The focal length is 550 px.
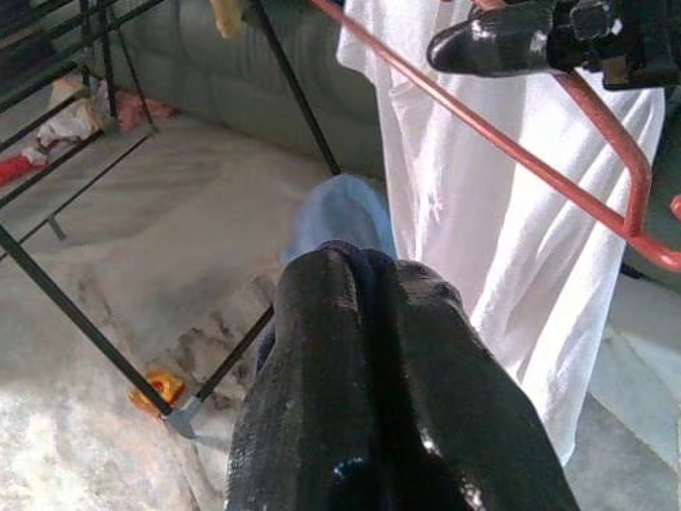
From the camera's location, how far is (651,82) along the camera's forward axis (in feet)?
0.714

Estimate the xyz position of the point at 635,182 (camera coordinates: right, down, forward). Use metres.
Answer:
(0.124, -0.031, 0.235)

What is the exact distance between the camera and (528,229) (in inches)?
18.23

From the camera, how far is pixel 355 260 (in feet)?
0.288

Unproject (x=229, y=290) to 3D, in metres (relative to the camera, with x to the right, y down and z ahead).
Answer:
(-0.216, 0.068, 1.066)

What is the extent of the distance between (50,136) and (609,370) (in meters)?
1.336

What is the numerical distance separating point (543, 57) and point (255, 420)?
205 mm

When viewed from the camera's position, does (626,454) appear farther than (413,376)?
Yes

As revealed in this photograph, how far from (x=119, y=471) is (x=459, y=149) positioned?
0.716 meters

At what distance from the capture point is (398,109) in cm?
54.4

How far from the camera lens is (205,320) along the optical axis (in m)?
1.026

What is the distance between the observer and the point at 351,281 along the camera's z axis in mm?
82

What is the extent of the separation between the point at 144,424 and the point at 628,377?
2.591ft

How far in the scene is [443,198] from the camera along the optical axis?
51.7 centimetres

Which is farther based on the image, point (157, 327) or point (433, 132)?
point (157, 327)

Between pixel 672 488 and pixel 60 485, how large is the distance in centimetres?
90.3

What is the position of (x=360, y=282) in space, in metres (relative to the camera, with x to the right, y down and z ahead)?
(0.003, 0.004, 0.085)

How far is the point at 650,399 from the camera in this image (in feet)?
2.879

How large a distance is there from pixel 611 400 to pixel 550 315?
482 millimetres

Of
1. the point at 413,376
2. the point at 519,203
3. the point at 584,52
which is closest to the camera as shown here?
the point at 413,376

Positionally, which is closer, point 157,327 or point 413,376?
point 413,376

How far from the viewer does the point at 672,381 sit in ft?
2.940

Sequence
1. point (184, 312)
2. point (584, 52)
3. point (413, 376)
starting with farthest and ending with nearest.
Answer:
point (184, 312) > point (584, 52) > point (413, 376)
